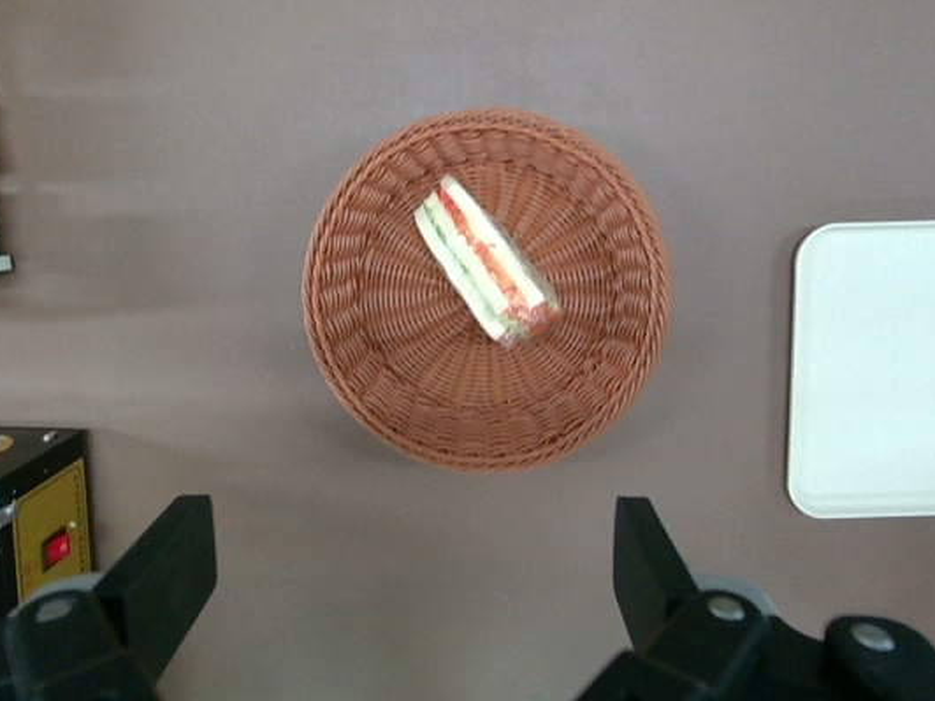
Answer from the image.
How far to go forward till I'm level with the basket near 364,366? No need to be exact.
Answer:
Estimated 16 inches.
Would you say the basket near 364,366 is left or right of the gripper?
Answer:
That's left.
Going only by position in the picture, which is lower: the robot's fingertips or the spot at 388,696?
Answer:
In the picture, the spot at 388,696 appears lower than the robot's fingertips.
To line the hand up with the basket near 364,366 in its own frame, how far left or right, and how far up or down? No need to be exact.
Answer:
Move 3 inches left and 3 inches down.
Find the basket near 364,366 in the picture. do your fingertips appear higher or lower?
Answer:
In the picture, the fingertips appear lower than the basket near 364,366.
